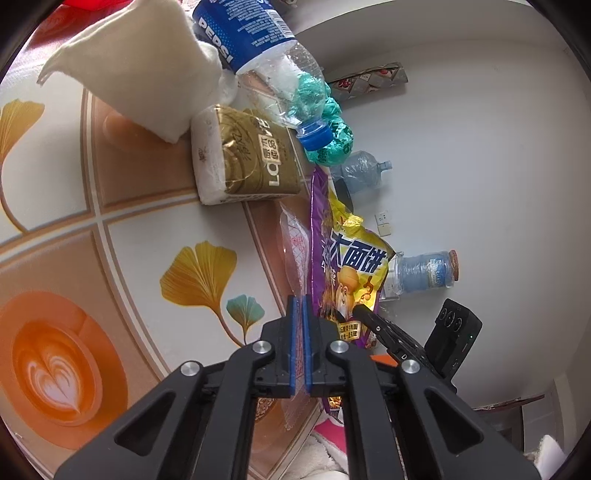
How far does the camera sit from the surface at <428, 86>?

103.1 centimetres or so.

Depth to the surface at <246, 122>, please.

Maybe 12.0 centimetres.

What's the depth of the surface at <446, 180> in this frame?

I'd estimate 123.9 centimetres.

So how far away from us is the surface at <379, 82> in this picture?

Around 108.0 centimetres.

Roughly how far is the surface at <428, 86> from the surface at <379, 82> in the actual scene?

They're about 36.1 centimetres apart.

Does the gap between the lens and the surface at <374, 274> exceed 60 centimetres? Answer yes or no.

no

